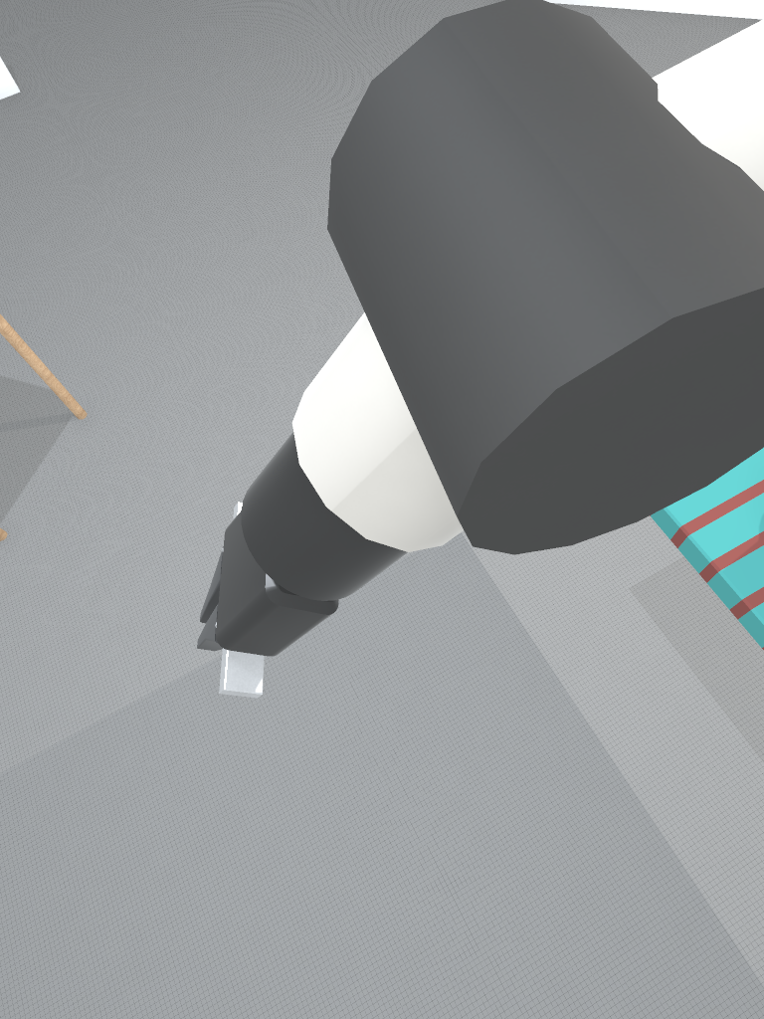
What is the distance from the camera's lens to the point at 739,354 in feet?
0.346

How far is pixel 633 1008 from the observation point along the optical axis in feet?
3.461

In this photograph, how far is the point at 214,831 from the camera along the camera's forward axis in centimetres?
123.7

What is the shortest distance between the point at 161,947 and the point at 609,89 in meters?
1.433

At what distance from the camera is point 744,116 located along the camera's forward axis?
11.4 cm

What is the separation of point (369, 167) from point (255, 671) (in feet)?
0.607

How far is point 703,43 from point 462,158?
112.16 inches

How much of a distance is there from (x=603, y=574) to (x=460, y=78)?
54.10 inches

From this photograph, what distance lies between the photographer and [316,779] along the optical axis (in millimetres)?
1262

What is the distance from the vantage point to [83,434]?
1.708 metres

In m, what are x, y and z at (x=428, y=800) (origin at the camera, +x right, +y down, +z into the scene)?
(0.089, 0.562, 1.226)

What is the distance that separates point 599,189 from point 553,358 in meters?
0.031

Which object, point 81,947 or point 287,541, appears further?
point 81,947

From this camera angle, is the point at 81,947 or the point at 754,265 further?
the point at 81,947

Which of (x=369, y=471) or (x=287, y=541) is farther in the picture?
(x=287, y=541)

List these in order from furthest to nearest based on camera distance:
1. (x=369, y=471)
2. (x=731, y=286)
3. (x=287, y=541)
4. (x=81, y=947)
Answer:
(x=81, y=947) > (x=287, y=541) > (x=369, y=471) > (x=731, y=286)

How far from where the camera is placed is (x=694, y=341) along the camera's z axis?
97 millimetres

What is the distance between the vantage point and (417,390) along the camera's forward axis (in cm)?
12.8

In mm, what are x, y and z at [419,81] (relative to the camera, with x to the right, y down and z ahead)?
(8, -87, 129)

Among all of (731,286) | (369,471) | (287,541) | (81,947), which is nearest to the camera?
(731,286)

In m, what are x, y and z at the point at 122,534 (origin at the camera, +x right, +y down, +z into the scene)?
(-0.636, 0.062, 1.556)

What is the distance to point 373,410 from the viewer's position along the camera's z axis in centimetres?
15.1
